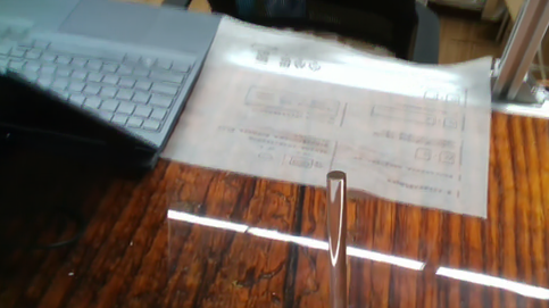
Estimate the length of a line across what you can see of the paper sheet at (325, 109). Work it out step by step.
Physical size ~ 34.4 cm
Edges: (195, 86), (488, 138)
Apparent size = sqrt((488 - 195)**2 + (138 - 86)**2) = 298 px
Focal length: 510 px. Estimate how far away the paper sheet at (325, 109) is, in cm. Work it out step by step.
Depth = focal length * physical size / apparent size = 510 * 34.4 / 298 = 58.9 cm
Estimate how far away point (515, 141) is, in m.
0.582
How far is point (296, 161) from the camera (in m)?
0.548
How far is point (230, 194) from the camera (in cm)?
51.8
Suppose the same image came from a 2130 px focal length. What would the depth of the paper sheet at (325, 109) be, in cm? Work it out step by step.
Depth = focal length * physical size / apparent size = 2130 * 34.4 / 298 = 245.9 cm
